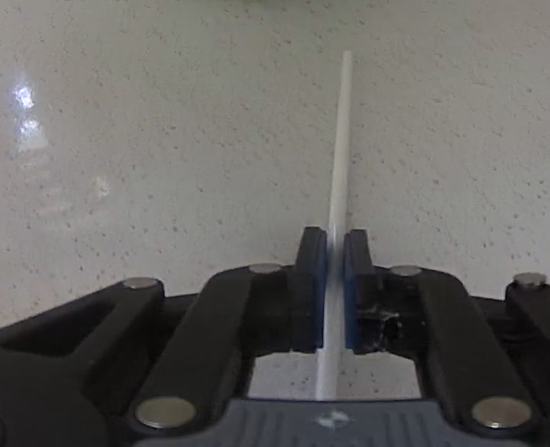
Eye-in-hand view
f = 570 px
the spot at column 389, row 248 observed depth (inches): 7.1
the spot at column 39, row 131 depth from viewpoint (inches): 7.4
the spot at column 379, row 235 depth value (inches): 7.2
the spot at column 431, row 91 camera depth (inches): 7.8
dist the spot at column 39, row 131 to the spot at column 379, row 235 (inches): 4.8
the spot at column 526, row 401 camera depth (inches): 2.5
